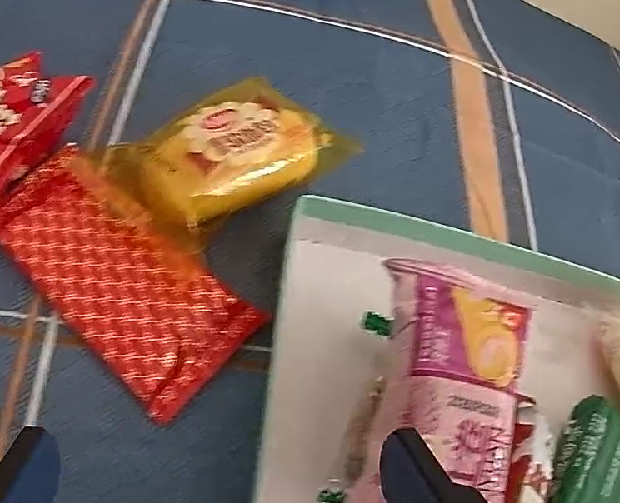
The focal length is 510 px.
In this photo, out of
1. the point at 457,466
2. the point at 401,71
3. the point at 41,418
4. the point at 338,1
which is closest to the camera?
the point at 457,466

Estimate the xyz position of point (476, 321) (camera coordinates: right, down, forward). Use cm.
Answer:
(5.6, 2.2, 16.2)

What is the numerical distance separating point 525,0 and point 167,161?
450 millimetres

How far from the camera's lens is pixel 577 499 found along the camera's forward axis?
0.181 metres

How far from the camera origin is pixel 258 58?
28.3 cm

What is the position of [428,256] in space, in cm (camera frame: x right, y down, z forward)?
(5.6, 0.2, 23.7)

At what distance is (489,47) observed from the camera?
0.365 metres

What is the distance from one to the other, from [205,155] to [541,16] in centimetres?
43.1

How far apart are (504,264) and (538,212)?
0.074m

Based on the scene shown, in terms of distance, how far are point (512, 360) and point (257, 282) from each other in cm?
10.9

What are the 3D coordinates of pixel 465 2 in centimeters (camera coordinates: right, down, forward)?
(14.5, -22.0, 40.1)

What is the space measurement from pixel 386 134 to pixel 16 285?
20.5 centimetres

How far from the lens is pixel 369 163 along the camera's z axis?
266mm

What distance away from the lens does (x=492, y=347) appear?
0.519 feet

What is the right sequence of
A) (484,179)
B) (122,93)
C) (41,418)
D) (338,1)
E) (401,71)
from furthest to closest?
(338,1)
(401,71)
(484,179)
(122,93)
(41,418)

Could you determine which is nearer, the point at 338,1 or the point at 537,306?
the point at 537,306

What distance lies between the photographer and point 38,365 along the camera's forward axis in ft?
0.570

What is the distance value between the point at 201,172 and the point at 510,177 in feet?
0.659

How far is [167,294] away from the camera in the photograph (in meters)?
0.193

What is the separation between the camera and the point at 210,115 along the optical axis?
0.199m

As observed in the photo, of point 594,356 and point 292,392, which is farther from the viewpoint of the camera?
point 594,356

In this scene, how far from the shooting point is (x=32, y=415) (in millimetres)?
164

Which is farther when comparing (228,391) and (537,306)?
(537,306)
